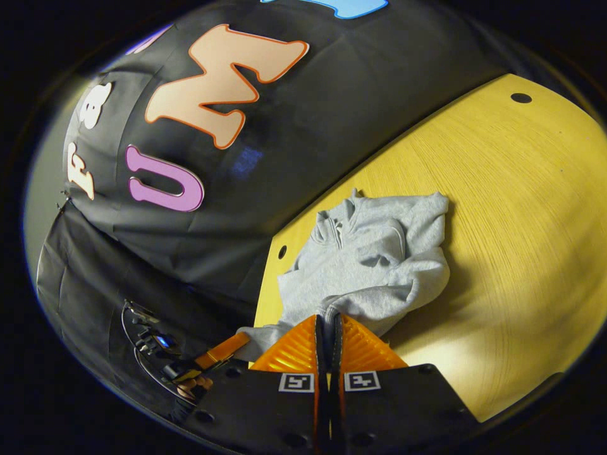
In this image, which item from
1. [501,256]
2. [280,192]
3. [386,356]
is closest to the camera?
[386,356]

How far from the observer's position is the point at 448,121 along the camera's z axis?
0.31 metres

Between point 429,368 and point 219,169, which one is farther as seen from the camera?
point 219,169

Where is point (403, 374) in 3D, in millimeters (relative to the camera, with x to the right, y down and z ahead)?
(38, 68, 54)

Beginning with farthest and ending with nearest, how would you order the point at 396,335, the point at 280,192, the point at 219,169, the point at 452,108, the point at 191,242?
the point at 191,242 → the point at 280,192 → the point at 219,169 → the point at 452,108 → the point at 396,335

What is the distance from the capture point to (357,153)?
1.563 feet

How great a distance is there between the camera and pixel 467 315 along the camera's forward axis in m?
0.16

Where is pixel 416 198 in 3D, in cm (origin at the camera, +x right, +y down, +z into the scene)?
(18.2, -5.6, 28.9)

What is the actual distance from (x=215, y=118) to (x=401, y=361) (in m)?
0.57

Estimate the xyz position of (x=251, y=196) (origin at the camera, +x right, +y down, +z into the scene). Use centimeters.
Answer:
(-16.2, -10.8, 61.5)

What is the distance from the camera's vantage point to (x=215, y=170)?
0.53 m

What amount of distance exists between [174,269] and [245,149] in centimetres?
69.2

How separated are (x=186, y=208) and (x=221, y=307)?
0.67 meters

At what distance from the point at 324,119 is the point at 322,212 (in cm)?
27.8

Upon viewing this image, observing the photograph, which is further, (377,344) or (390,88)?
(390,88)

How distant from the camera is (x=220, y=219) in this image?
2.234 ft

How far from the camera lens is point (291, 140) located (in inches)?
18.18

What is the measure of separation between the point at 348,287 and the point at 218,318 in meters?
0.99

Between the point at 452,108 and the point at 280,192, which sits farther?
the point at 280,192

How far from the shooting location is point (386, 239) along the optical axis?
271 mm

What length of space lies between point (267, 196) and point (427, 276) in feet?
1.75

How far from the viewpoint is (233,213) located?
2.186 ft

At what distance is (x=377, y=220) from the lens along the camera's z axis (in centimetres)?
34.9
